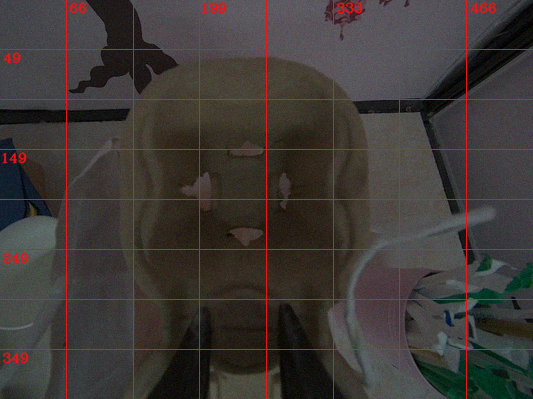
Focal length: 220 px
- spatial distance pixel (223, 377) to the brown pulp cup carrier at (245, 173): 93mm
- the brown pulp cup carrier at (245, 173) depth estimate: 135mm
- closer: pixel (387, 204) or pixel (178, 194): pixel (178, 194)
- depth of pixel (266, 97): 100mm
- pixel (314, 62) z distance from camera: 409mm
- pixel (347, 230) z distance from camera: 100mm
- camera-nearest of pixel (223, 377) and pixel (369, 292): pixel (223, 377)
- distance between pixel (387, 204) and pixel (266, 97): 407mm
